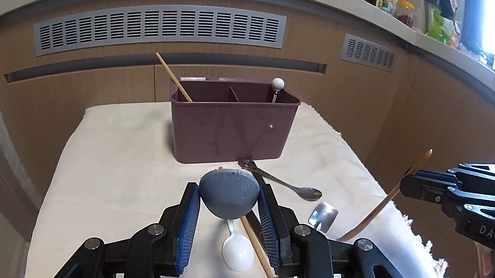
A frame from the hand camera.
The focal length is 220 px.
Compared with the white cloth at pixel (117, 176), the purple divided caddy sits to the right in the photo.
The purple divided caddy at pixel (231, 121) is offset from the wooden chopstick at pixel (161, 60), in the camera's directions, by 10.7 centimeters right, 9.6 centimeters down and 1.6 centimeters back.
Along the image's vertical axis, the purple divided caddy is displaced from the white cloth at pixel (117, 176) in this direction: up.
